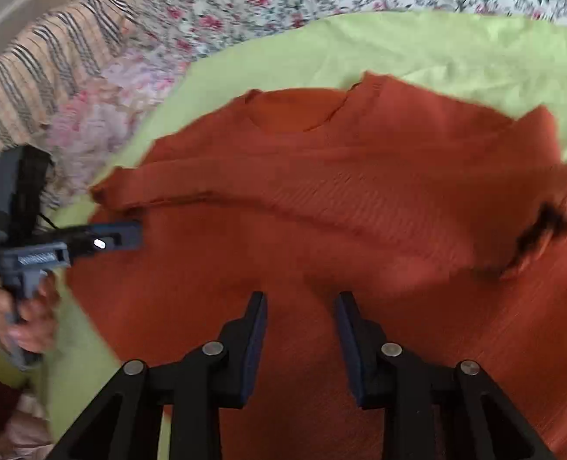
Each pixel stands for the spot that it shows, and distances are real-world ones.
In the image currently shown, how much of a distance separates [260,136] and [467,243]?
19.9cm

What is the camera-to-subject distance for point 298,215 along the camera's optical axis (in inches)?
5.98

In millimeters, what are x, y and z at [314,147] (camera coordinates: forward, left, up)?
(201, -24, 64)

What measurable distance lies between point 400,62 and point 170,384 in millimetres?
307

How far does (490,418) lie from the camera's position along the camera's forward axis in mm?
45

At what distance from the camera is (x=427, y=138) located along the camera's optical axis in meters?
0.164

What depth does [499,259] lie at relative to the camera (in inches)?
3.82

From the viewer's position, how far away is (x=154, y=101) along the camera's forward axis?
1.722ft

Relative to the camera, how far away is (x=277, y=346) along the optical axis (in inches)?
4.82

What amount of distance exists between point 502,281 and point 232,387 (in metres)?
0.125

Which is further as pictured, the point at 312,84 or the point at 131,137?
the point at 131,137

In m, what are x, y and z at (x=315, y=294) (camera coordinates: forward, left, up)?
(0.132, -0.016, -0.032)

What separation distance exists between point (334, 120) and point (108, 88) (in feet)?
1.940

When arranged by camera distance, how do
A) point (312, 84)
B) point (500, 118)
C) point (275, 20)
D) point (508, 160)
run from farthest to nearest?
point (275, 20) > point (312, 84) > point (500, 118) > point (508, 160)

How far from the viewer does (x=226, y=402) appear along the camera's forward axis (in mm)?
66

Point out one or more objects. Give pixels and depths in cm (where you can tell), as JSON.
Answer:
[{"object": "sweater", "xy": [390, 186]}, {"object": "pink floral pillow", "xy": [99, 117], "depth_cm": 47.7}, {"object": "green sheet", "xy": [477, 47], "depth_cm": 17.3}, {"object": "striped cloth", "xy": [20, 87]}]

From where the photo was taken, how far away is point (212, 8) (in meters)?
0.367

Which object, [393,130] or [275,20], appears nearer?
[393,130]
